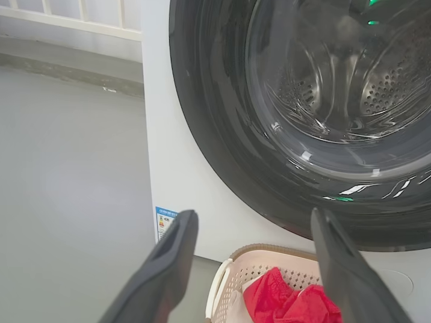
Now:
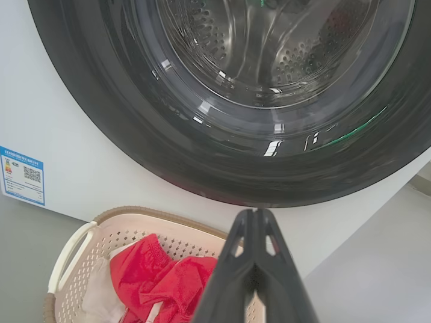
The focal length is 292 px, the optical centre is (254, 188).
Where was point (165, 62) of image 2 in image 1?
[274, 124]
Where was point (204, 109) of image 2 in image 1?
[306, 157]
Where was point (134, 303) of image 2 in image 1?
out of view
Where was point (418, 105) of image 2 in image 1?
out of view
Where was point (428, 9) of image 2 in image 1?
out of view
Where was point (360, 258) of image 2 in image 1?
out of view
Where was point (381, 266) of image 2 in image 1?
out of view
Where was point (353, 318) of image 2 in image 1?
out of view
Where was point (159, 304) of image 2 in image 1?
out of view
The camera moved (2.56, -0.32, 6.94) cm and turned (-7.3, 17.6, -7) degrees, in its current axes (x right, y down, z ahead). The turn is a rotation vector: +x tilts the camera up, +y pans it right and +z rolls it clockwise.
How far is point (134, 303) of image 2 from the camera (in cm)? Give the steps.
Match in image 1: out of view, so can't triangulate
Estimated depth ≈ 43.4 cm
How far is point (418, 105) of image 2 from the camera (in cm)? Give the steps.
Match in image 1: out of view, so can't triangulate
Estimated depth ≈ 35.3 cm
